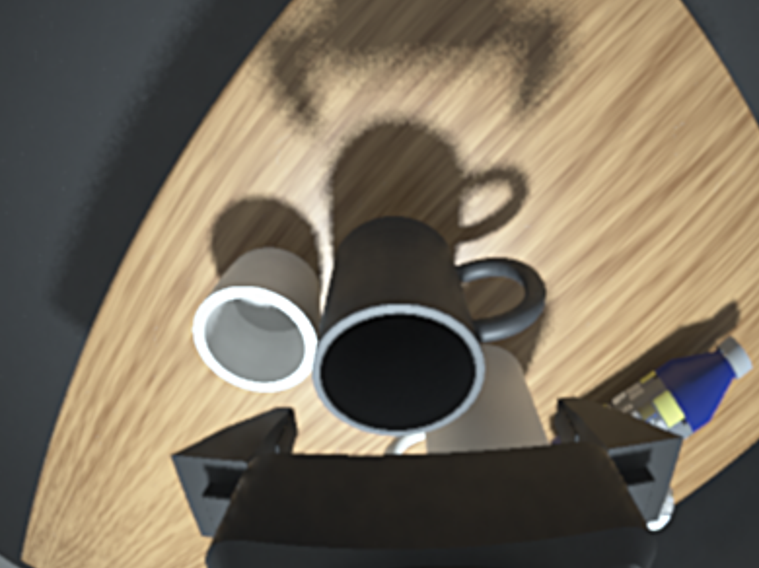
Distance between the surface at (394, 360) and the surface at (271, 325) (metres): 0.078m
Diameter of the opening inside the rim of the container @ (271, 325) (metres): 0.053m
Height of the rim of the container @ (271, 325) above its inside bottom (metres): 0.043m
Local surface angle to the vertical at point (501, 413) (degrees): 0°
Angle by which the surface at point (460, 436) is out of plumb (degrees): 0°
